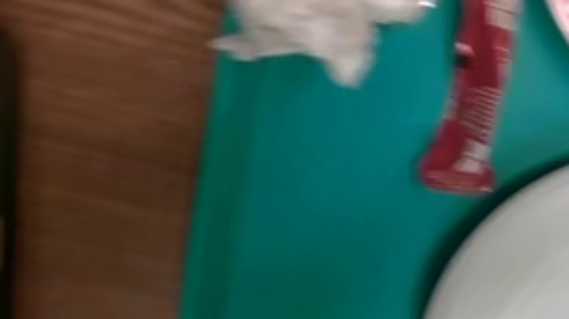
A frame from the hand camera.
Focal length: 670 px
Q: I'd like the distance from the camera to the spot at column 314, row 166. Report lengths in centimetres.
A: Its depth is about 27.4 centimeters.
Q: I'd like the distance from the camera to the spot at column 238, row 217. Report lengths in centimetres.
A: Its depth is about 28.2 centimeters.
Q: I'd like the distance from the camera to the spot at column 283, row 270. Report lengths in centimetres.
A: Its depth is about 28.3 centimeters.
